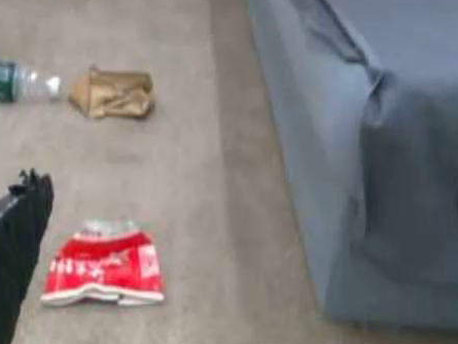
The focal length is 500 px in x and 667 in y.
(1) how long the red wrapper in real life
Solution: I'd guess 15.6 cm.
